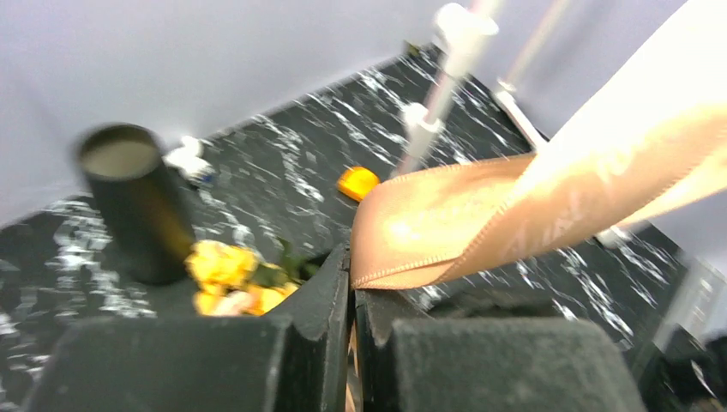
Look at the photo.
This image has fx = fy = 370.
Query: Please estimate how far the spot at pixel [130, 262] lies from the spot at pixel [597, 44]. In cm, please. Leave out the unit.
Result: 83.1
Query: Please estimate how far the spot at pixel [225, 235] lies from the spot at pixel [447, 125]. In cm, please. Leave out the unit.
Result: 49.5
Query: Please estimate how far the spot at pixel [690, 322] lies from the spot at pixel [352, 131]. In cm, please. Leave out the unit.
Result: 69.2
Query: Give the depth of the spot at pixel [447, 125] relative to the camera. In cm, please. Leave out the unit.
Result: 77.5
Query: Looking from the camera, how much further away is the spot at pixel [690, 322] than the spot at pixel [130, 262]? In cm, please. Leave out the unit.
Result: 20.5
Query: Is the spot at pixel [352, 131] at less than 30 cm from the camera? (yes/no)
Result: No
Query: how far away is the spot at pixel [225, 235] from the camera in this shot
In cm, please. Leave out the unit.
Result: 54.2
